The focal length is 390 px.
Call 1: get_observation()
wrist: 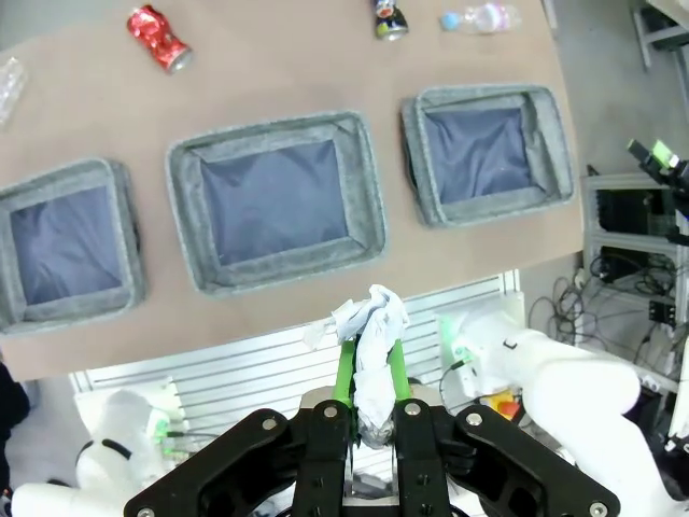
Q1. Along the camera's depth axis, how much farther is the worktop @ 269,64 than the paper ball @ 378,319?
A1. Around 41.6 cm, I think.

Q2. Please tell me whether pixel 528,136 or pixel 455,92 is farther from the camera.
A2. I think pixel 528,136.

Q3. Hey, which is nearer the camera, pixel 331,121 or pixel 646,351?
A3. Pixel 331,121 is nearer.

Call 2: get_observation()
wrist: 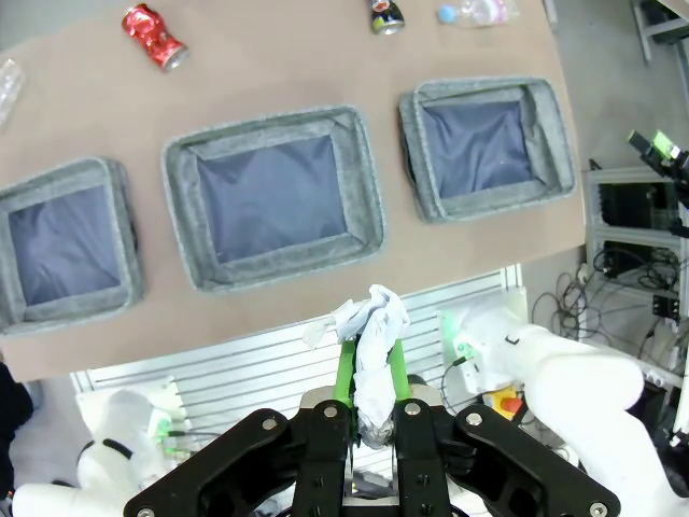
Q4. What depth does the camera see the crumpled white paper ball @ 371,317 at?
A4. It's roughly 14.2 cm from the lens.

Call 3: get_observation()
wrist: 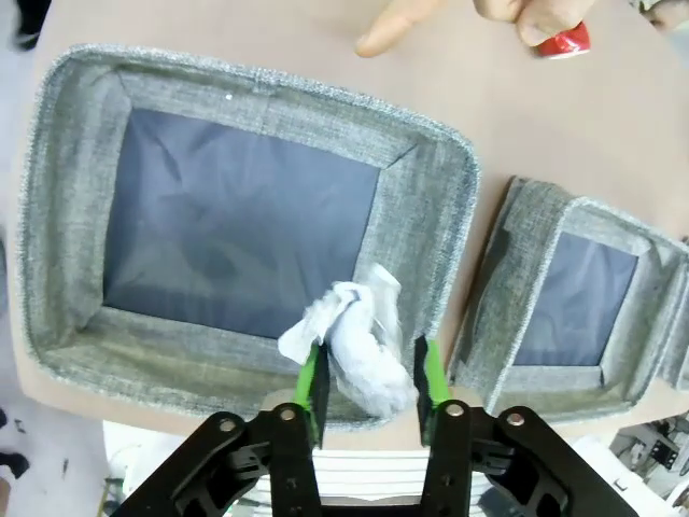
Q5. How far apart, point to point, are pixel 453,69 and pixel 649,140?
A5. It comes to 30.0 cm.

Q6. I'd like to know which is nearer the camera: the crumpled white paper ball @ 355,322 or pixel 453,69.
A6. The crumpled white paper ball @ 355,322, it seems.

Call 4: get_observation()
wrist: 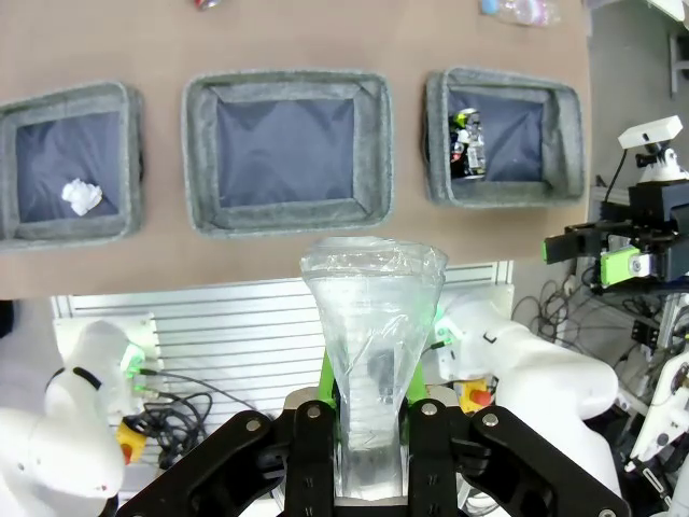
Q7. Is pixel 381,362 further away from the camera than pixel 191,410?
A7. no

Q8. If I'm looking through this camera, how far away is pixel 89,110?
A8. Around 47.3 cm.

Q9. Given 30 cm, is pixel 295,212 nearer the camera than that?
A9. no

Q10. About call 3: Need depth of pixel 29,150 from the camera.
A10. Roughly 17.0 cm from the viewpoint.

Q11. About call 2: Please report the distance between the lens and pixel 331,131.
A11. About 58.0 cm.

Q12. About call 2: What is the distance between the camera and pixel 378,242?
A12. The depth is 56.5 cm.

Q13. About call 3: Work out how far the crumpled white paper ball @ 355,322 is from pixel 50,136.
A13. It's about 22.5 cm.

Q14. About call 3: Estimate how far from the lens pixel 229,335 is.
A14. The camera is 31.5 cm from pixel 229,335.

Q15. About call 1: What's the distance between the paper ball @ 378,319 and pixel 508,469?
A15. Straight line: 7.1 cm.

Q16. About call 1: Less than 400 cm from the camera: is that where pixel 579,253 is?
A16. yes

